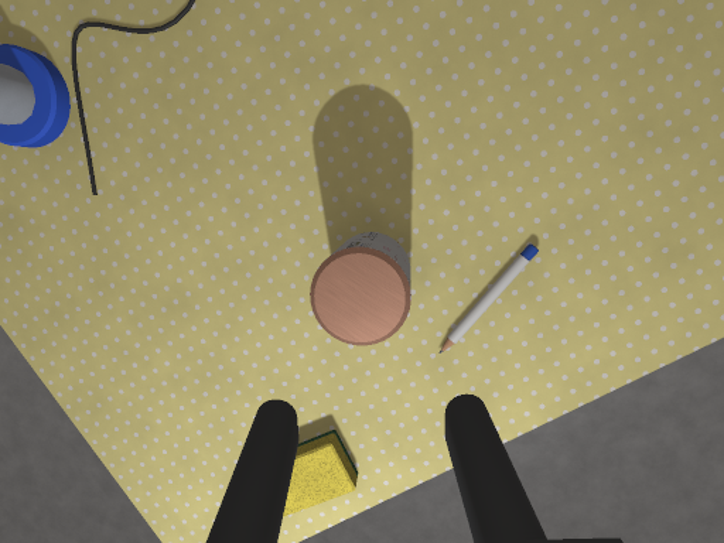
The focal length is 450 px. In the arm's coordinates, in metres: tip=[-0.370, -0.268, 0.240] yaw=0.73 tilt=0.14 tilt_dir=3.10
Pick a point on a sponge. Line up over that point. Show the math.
Sponge: pixel (320, 473)
Going straight down, the gripper lands at: (392, 291)
Gap right in the image ≈ -0.079 m
Gap up in the image ≈ -0.203 m
Image right, in the arm's axes = (cos(yaw), sin(yaw)) = (cos(0.73), sin(0.73)) = (0.745, 0.667)
Image up, in the arm's axes = (-sin(yaw), cos(yaw)) = (-0.667, 0.745)
Move = gap right * image right + gap up * image up = -0.079 * (0.745, 0.667) + (-0.203) * (-0.667, 0.745) = (0.077, -0.204) m
Target = tip + move = (-0.370, -0.268) + (0.077, -0.204) = (-0.293, -0.472) m
Length of the move = sqrt(0.077^2 + (-0.204)^2) = 0.218 m
Lined up before the move (within 0.02 m)? 0.218 >= 0.02, so no
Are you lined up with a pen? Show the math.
Pen: pixel (491, 296)
Going straight down, the gripper lands at: (392, 291)
Gap right in the image ≈ 0.087 m
Gap up in the image ≈ -0.029 m
Image right, in the arm's axes = (cos(yaw), sin(yaw)) = (cos(0.73), sin(0.73)) = (0.745, 0.667)
Image up, in the arm's axes = (-sin(yaw), cos(yaw)) = (-0.667, 0.745)
Move = gap right * image right + gap up * image up = 0.087 * (0.745, 0.667) + (-0.029) * (-0.667, 0.745) = (0.084, 0.036) m
Target = tip + move = (-0.370, -0.268) + (0.084, 0.036) = (-0.286, -0.232) m
Length of the move = sqrt(0.084^2 + 0.036^2) = 0.091 m
Lined up (within 0.02 m)? 0.091 >= 0.02, so no
